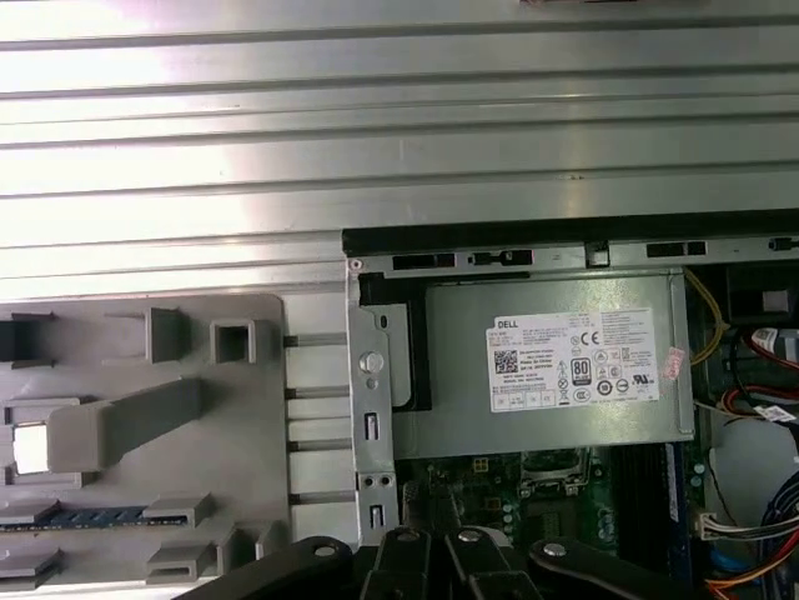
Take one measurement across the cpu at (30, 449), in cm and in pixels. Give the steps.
Physical span ≈ 3.5 cm
Opposite edges: (29, 424), (31, 472)
Apparent span = sqrt((31 - 29)^2 + (472 - 424)^2) = 48 px
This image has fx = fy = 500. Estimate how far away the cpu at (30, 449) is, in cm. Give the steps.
Distance = focal length * physical span / apparent span = 500 * 3.5 / 48 = 36.5 cm
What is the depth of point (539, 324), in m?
0.22
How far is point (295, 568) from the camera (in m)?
0.10
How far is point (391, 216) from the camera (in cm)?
38.2
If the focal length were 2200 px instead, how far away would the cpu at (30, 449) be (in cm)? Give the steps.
Distance = focal length * physical span / apparent span = 2200 * 3.5 / 48 = 160.4 cm
